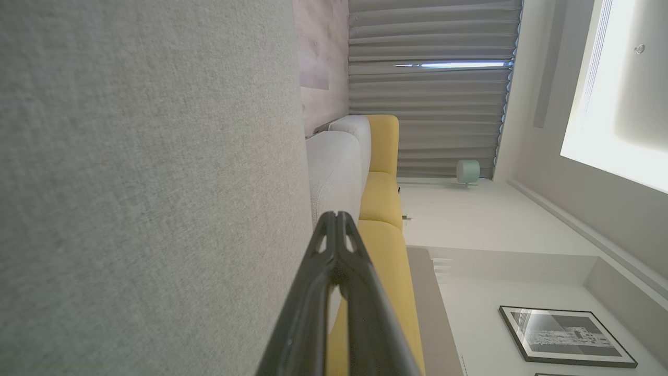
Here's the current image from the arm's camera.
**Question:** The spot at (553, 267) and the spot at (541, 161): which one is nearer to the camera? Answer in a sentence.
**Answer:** From the camera's viewpoint, the closer of the spot at (553, 267) and the spot at (541, 161) is the spot at (553, 267).

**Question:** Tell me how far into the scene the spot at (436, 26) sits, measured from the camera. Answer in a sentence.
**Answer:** The camera sees the spot at (436, 26) at a depth of 3.06 meters.

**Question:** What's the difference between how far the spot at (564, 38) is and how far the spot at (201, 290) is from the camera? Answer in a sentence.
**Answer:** In this image, the spot at (564, 38) is behind the spot at (201, 290) by roughly 2.39 meters.

